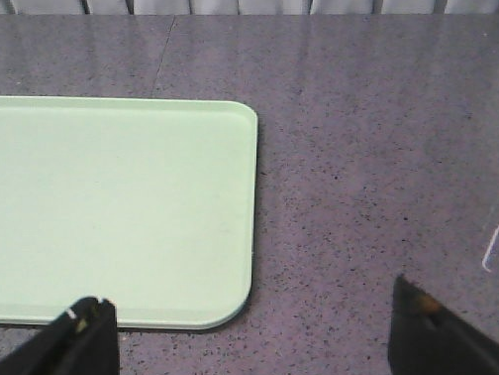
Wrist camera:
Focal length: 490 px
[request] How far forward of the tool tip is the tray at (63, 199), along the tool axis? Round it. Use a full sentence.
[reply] Only counting the approach direction, the tray at (63, 199) is forward of the fingertip plane by 28 cm.
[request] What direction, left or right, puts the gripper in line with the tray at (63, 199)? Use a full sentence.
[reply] To line up with the tray at (63, 199), the gripper must shift left.
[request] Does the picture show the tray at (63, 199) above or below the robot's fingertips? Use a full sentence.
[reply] In the picture, the tray at (63, 199) is above the robot's fingertips.
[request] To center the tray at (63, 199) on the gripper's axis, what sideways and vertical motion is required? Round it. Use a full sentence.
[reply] To line the gripper up with the tray at (63, 199) in its own frame, it should move 15 cm to the left and 8 cm down.
